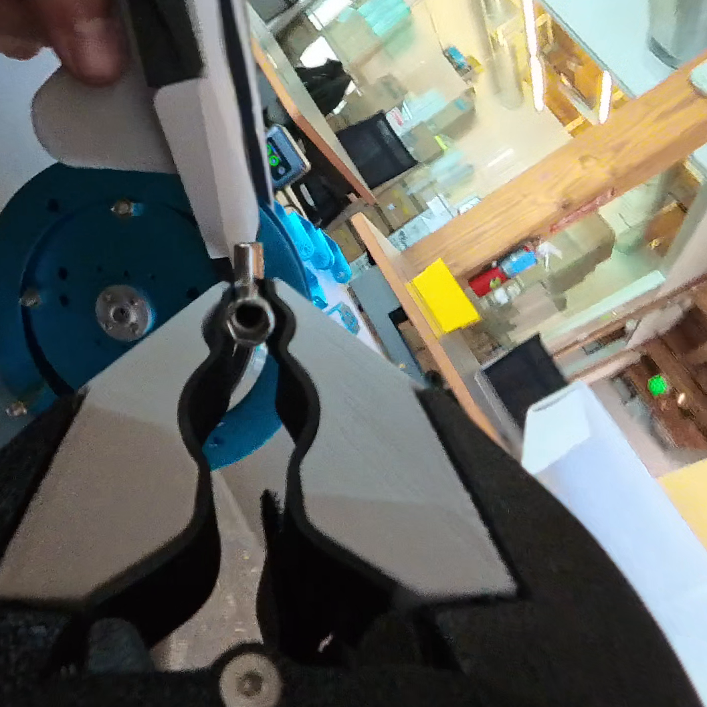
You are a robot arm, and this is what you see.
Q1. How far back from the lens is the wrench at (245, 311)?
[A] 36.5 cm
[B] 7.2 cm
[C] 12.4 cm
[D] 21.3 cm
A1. C

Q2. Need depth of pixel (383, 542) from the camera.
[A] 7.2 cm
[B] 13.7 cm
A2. A

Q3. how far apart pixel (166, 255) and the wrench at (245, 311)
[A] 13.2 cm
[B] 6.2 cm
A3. B

